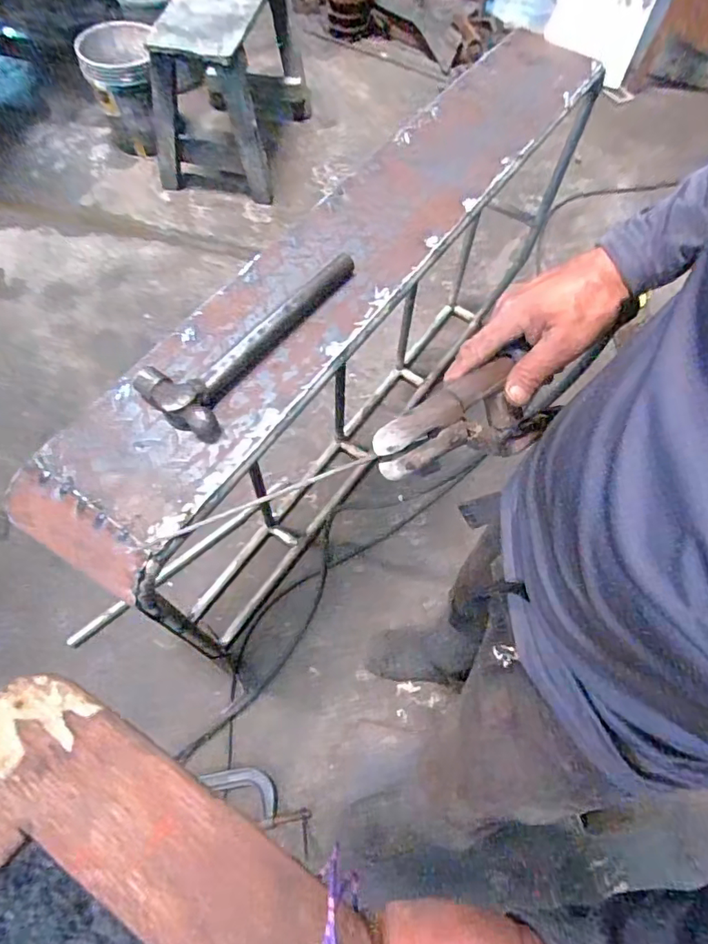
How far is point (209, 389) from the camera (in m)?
0.626
